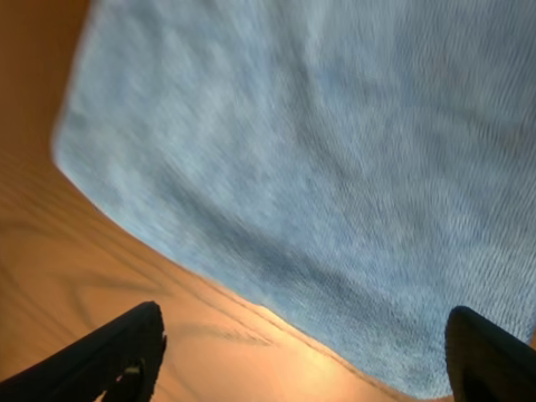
[request] With a tolerance of 50 mm, is the gripper pointed at the cloth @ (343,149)? Write 1 for yes and 0 for no.
[reply] 1
[request] Tell me the distance from the viewpoint to the cloth.
[reply] 192 mm.
